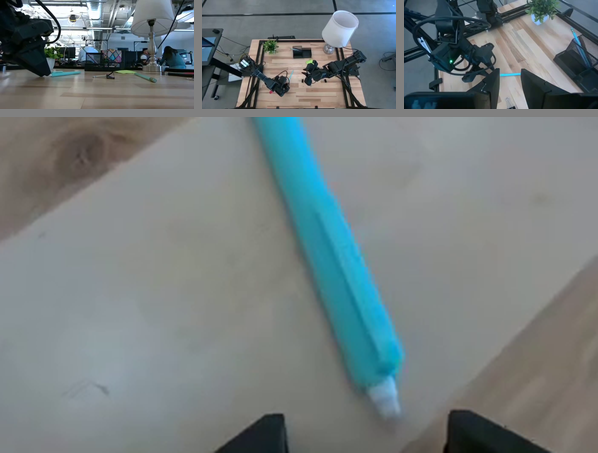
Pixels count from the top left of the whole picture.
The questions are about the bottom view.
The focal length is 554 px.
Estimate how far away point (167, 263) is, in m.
0.12
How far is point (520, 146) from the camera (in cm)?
13.8
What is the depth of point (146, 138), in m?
0.12
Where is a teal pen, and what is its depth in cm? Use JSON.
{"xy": [313, 220], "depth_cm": 11.9}
